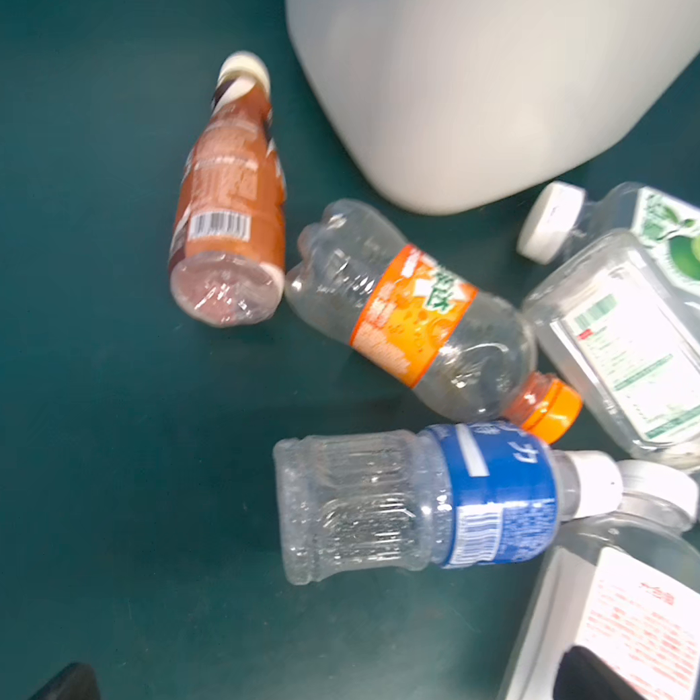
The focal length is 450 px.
Relative to the orange cap at column 545, row 409, the blue-labelled bottle at column 451, row 496 is, in the camera's directions, 0.056 m to the left, 0.032 m down and 0.035 m back.
If the robot picked up the white-capped bottle at column 666, row 392, it would carry it to the orange cap at column 545, row 409 by moving it to the left in the frame.
